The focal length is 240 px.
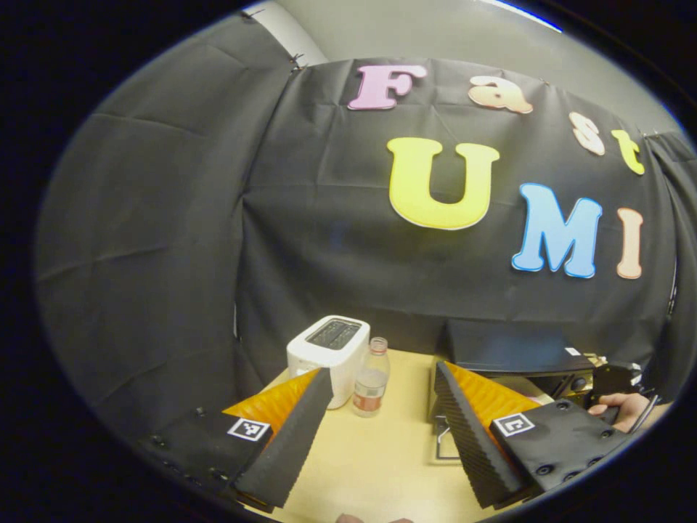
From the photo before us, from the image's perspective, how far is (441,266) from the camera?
0.664 meters

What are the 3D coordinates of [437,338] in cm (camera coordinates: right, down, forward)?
(29.4, 29.4, 70.1)

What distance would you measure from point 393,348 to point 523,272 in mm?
534

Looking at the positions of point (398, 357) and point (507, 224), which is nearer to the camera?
point (507, 224)

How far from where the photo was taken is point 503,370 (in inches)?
11.79

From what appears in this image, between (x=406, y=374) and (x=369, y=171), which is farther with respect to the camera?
(x=369, y=171)

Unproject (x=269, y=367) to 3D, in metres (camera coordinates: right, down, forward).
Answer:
(-0.378, 0.548, 0.927)

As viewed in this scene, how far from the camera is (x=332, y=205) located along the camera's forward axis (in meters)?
0.730

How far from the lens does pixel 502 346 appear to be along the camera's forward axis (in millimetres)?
389

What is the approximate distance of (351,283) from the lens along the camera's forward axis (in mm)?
749

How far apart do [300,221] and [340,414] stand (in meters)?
0.659

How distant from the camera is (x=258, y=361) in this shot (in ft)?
3.072

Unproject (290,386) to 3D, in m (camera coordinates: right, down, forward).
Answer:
(-0.036, 0.081, 0.113)

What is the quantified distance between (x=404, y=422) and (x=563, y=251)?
74.7 cm

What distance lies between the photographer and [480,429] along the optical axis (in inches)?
2.22

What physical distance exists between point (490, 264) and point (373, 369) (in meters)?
0.506

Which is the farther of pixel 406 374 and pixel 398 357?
pixel 398 357

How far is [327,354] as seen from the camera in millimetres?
426

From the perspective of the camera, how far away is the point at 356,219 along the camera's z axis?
28.15 inches

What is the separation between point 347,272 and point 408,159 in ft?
1.493

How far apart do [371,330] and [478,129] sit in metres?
0.871
